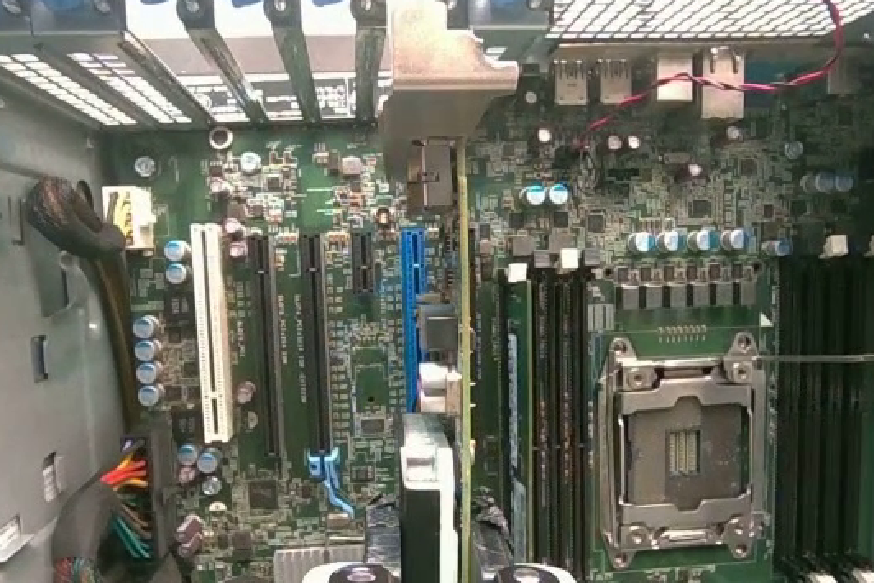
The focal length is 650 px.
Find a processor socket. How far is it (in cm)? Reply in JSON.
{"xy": [677, 419], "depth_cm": 27.7}
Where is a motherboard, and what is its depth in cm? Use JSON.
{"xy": [638, 263], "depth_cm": 27.2}
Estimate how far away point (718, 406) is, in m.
0.278
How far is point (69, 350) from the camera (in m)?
0.223
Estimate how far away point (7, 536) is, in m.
0.178
